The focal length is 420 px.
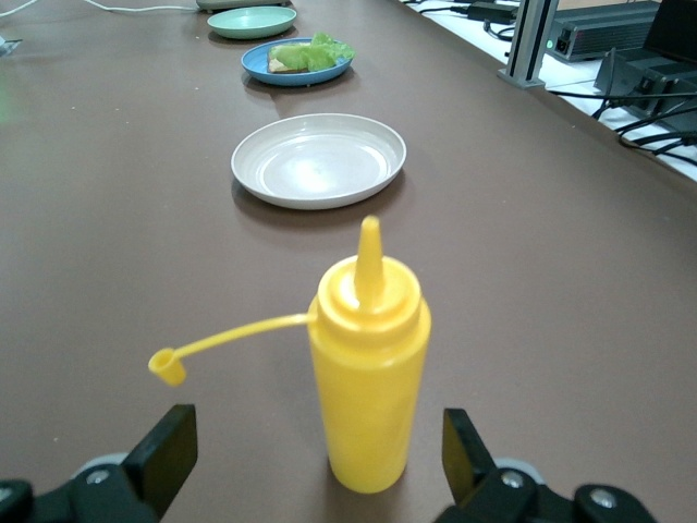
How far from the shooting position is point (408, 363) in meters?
0.155

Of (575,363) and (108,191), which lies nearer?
(575,363)

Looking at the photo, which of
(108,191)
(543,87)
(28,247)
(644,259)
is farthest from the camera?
(543,87)

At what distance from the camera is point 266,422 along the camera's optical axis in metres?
0.276

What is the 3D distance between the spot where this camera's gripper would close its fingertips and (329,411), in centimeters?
2.4

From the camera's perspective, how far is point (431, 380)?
11.60 inches

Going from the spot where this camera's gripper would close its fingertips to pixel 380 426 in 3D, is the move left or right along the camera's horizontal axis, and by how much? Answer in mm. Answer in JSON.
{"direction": "right", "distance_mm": 23}

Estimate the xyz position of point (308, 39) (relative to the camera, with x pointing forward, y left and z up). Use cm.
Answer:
(81.0, 8.3, 43.2)

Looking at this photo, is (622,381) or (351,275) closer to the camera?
(351,275)

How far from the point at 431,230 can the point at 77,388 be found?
0.323m

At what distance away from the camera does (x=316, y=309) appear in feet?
0.519

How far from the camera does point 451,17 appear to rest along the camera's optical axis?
1.018 meters

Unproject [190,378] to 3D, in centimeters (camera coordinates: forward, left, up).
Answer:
(30.2, 11.6, -8.3)

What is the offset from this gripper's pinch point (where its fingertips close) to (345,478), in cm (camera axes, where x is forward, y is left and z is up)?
(7.3, -0.8, -6.2)

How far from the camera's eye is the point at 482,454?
0.380 feet

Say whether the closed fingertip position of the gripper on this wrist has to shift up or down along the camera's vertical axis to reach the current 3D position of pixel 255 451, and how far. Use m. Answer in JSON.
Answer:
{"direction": "down", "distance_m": 0.058}

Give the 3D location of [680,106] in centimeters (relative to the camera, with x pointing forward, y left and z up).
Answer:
(52.6, -41.4, 19.8)

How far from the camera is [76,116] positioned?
646 millimetres

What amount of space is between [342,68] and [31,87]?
557 mm

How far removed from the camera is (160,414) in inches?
11.11

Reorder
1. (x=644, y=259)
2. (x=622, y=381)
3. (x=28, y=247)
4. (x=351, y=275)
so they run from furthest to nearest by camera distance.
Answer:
1. (x=28, y=247)
2. (x=644, y=259)
3. (x=622, y=381)
4. (x=351, y=275)

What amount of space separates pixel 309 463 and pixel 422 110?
521 millimetres

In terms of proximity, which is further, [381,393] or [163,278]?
[163,278]

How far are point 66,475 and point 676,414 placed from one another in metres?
0.386

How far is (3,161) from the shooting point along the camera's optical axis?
0.547m

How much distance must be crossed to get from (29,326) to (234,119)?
39.3cm

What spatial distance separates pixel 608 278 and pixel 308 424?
0.280 meters
